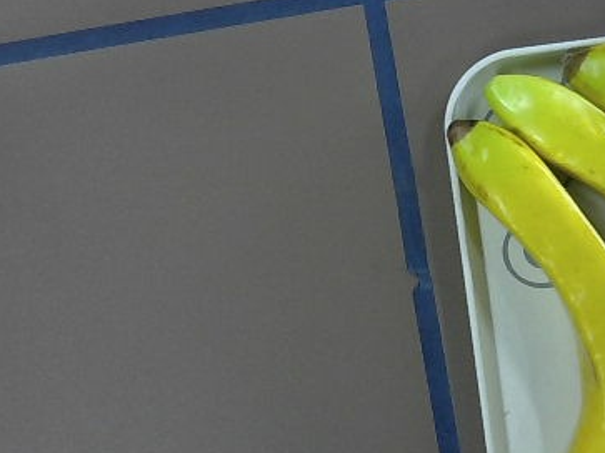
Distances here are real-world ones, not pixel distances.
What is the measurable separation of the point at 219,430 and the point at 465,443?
0.384 feet

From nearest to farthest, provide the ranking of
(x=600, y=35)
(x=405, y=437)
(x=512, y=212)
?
1. (x=512, y=212)
2. (x=600, y=35)
3. (x=405, y=437)

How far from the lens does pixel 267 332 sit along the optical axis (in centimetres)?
37.3

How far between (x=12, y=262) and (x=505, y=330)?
0.235 m

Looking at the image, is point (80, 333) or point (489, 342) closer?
point (489, 342)

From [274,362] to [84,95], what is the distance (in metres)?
0.154

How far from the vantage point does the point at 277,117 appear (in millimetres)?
364

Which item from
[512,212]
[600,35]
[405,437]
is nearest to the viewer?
[512,212]

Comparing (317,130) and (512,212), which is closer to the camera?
(512,212)

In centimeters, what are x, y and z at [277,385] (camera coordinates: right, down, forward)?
(-1.1, 7.5, 37.4)

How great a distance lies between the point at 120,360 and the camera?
382 mm

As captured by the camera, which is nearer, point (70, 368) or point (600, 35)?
point (600, 35)

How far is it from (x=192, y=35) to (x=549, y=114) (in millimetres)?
168

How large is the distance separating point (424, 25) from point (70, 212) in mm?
188

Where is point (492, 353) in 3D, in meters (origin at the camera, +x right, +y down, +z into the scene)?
(0.089, 0.060, 0.359)

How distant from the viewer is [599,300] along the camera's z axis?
0.321 m

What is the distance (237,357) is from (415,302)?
0.088 metres

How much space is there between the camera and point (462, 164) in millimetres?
328

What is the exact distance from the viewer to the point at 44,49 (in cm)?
37.5

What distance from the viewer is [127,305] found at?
0.380 meters

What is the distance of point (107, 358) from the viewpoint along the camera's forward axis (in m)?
0.383

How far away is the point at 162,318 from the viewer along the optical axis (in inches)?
14.90

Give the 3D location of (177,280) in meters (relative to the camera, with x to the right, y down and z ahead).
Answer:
(-0.058, 0.025, 0.376)
